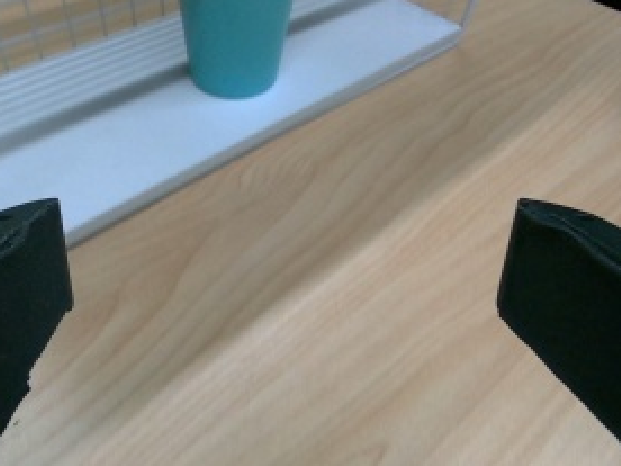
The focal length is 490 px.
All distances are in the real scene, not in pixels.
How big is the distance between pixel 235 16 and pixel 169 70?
90 millimetres

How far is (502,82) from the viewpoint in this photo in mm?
400

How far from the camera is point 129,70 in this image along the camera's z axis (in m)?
0.339

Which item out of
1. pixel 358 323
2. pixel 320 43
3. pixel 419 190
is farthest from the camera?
pixel 320 43

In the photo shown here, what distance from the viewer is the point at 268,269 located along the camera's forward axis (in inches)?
10.07

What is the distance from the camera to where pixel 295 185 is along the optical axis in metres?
0.299

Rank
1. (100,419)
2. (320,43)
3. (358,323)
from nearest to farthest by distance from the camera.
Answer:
(100,419) → (358,323) → (320,43)

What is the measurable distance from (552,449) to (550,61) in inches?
12.89

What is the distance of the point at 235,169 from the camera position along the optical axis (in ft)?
0.983

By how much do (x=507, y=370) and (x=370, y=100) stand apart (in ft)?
0.686

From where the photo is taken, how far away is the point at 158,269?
9.67 inches

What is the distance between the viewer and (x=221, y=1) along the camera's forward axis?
26.9cm

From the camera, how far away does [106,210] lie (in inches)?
10.07

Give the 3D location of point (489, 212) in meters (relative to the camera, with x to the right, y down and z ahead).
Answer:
(0.105, -0.012, 0.306)

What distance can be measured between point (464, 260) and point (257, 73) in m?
0.172

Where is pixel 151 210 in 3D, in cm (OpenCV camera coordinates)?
(-9.1, -1.3, 26.9)

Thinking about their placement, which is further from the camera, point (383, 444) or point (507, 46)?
point (507, 46)

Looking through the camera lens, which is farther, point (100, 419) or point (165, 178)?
point (165, 178)

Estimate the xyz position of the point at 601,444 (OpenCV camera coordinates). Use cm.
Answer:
(12.4, 9.1, 22.6)

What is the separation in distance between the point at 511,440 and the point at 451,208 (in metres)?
0.134

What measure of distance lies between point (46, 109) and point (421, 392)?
28.2 centimetres

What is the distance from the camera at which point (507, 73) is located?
409 mm

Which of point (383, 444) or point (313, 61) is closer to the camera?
point (383, 444)
